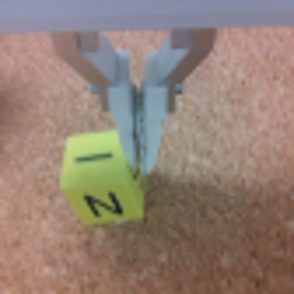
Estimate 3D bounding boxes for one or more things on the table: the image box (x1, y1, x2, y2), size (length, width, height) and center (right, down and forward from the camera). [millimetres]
- yellow letter cube: [60, 130, 144, 224]; [35, 32, 37]; [-21, 18, 193] mm

